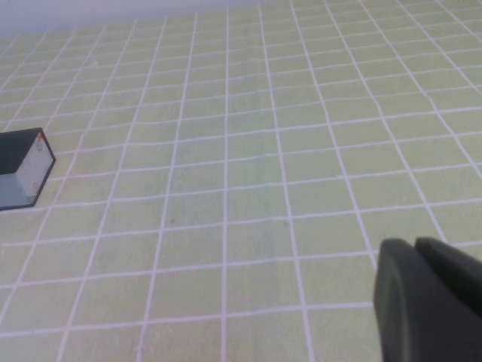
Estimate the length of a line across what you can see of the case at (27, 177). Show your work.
Actual size ≈ 7.2 cm
Opposite edges: (27, 129), (27, 207)
Apparent size = 207 - 129 = 78 px
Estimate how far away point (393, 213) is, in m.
0.338
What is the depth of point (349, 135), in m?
0.420
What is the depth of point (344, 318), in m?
0.274
